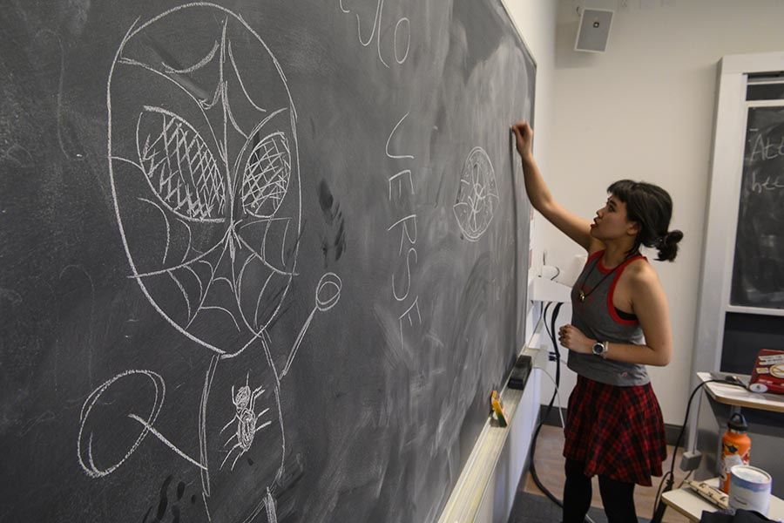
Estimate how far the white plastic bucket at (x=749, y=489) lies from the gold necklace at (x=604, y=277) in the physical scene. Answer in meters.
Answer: 0.77
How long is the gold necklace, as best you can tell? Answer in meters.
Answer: 0.28
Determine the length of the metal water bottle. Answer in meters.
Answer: 0.26
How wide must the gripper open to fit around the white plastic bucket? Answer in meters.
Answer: 0.13
